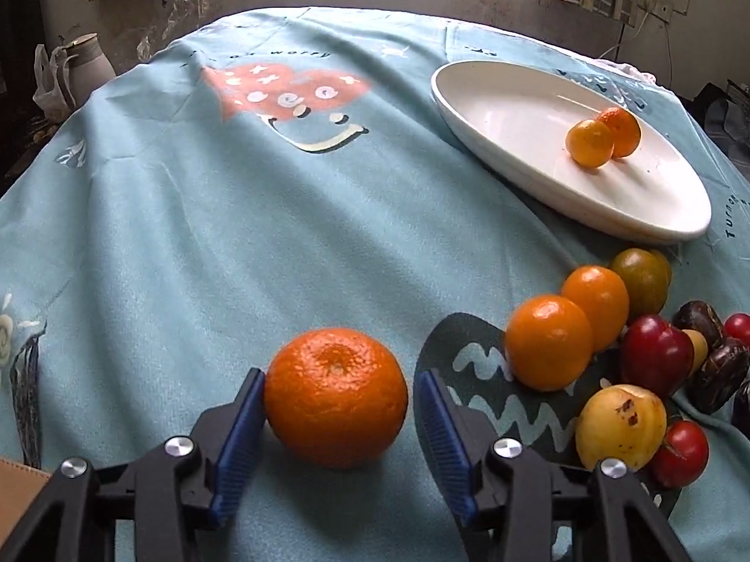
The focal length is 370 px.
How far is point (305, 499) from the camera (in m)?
0.107
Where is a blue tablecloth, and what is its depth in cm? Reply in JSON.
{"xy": [220, 236], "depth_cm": 17.9}
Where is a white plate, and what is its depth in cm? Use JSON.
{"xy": [513, 139], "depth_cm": 25.3}
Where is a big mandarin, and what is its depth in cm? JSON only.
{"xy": [335, 396], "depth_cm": 9.8}
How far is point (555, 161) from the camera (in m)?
0.238
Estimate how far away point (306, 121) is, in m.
0.253
